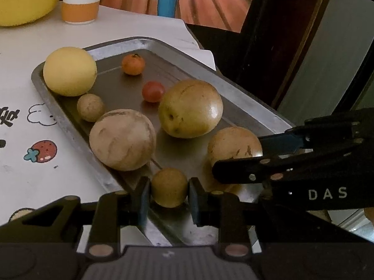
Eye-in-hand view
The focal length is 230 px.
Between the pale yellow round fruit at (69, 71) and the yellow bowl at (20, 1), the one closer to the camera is the pale yellow round fruit.
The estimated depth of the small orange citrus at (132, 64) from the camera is 27.5 cm.
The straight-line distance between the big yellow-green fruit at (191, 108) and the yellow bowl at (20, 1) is 37.6 cm.
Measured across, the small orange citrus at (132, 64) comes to 2.9 cm.
